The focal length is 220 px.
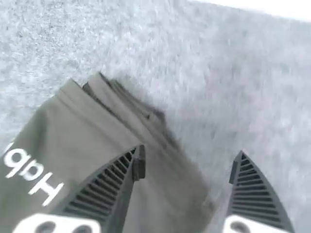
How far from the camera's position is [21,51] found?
20.3 cm

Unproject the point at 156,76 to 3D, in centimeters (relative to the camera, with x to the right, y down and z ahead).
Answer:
(-0.3, -4.0, 21.5)

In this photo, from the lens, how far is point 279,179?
208 millimetres

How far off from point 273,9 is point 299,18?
35mm

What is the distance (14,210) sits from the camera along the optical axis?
0.176 m

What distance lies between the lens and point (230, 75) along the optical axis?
225mm

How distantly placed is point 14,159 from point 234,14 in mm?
257

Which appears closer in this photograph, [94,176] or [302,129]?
[94,176]

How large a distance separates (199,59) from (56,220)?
193mm

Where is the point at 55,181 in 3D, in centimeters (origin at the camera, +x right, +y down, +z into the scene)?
(-8.7, 5.4, 18.3)

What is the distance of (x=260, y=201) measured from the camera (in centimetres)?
8.7

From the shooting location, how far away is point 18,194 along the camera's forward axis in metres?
0.177

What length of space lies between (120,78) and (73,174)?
0.095 m

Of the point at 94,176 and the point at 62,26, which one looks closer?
the point at 94,176

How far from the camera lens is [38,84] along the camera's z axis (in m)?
0.199

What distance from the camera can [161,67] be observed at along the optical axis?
217 millimetres

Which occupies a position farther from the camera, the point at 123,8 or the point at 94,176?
the point at 123,8

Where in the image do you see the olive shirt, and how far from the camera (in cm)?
(72, 145), 19.0 cm
